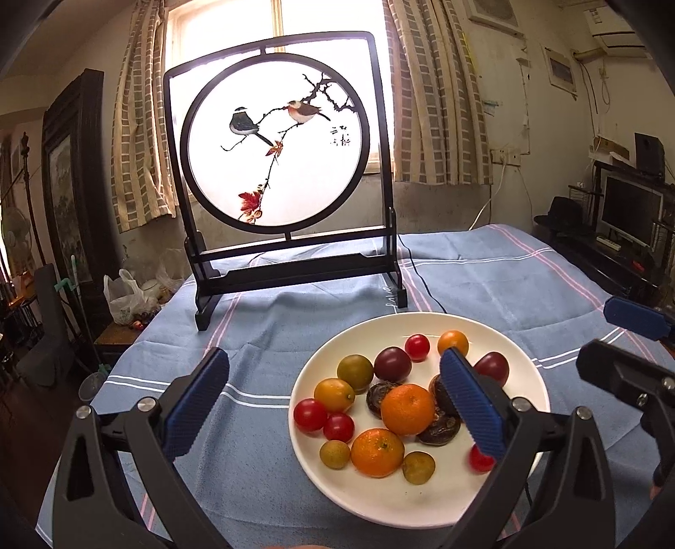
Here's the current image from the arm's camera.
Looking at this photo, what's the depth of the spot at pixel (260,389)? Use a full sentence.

The z-distance from the camera to the spot at pixel (260,389) is 0.28m.

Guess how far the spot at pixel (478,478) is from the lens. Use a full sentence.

The z-distance from the camera to the spot at pixel (478,478) is 0.14m.

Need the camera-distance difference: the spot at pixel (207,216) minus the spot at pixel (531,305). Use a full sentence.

The extra depth of the spot at pixel (207,216) over the spot at pixel (531,305) is 0.76m.

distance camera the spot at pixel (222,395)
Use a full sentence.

The distance from the camera to the spot at pixel (222,395) is 0.25m.

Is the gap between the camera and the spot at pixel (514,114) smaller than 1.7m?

Yes.

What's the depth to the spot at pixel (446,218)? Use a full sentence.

The spot at pixel (446,218) sits 1.10m from the camera.

